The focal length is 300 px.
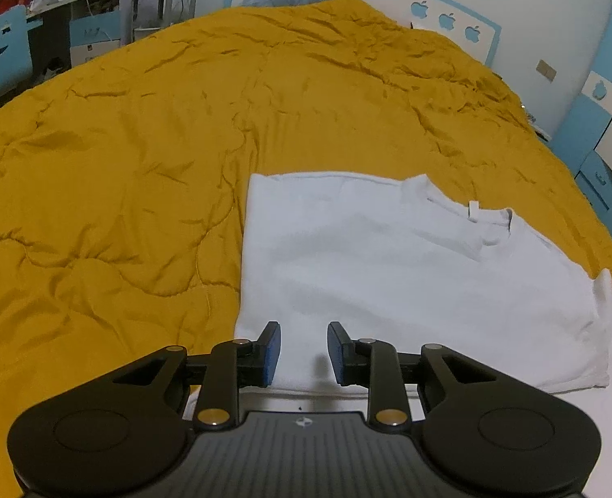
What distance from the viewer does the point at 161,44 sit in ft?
1.826

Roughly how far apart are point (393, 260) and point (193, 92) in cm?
40.4

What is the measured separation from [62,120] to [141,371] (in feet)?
1.398

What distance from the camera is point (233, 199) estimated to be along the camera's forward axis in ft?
0.926

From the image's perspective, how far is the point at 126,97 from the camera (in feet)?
1.234

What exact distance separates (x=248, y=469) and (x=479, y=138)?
72.8 cm

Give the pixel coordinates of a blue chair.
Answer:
[1,62]

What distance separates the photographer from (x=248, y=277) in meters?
0.209

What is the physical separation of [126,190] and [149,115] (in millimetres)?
160

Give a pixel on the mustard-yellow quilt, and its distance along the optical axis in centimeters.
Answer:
[139, 168], 27.0 centimeters

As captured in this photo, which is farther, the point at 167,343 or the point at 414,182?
the point at 414,182

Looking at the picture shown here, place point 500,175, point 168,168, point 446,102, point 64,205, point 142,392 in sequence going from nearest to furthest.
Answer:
1. point 142,392
2. point 64,205
3. point 168,168
4. point 500,175
5. point 446,102

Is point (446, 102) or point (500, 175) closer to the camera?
point (500, 175)

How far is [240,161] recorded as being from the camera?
315mm

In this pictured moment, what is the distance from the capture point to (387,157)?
397mm

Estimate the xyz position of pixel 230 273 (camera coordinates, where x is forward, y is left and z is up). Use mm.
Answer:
(230, 58, -18)

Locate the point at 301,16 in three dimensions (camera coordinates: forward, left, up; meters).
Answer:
(0.925, 0.012, 0.892)

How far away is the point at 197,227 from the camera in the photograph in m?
0.248

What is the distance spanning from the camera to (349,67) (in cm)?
77.0
